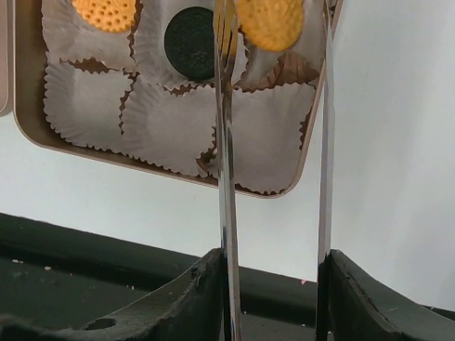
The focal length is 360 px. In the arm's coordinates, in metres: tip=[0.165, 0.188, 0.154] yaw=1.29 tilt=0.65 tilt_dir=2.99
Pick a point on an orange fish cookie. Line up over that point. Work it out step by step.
Orange fish cookie: at (269, 14)
Going straight down, the gripper lands at: (296, 193)
Error right in the image ≈ -0.015 m
Error up in the image ≈ 0.118 m
Image right, in the arm's axes = (cos(yaw), sin(yaw)) = (cos(1.29), sin(1.29)) = (0.277, 0.961)
Image up, in the arm's axes = (-sin(yaw), cos(yaw)) = (-0.961, 0.277)
Move = error right × image right + error up × image up = -0.015 × (0.277, 0.961) + 0.118 × (-0.961, 0.277) = (-0.118, 0.018) m
New position = tip + move = (0.165, 0.188) + (-0.118, 0.018) = (0.047, 0.206) m
Length of the move = √((-0.118)² + 0.018²) = 0.119 m
Lined up to begin with (within 0.02 m)? 0.119 ≥ 0.02, so no
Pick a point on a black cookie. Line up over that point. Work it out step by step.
Black cookie: at (188, 46)
Going straight down, the gripper lands at: (296, 193)
Error right in the image ≈ -0.072 m
Error up in the image ≈ 0.104 m
Image right, in the arm's axes = (cos(yaw), sin(yaw)) = (cos(1.29), sin(1.29)) = (0.277, 0.961)
Image up, in the arm's axes = (-sin(yaw), cos(yaw)) = (-0.961, 0.277)
Move = error right × image right + error up × image up = -0.072 × (0.277, 0.961) + 0.104 × (-0.961, 0.277) = (-0.120, -0.040) m
New position = tip + move = (0.165, 0.188) + (-0.120, -0.040) = (0.045, 0.148) m
Length of the move = √((-0.120)² + (-0.040)²) = 0.126 m
Lined up to begin with (within 0.02 m)? 0.126 ≥ 0.02, so no
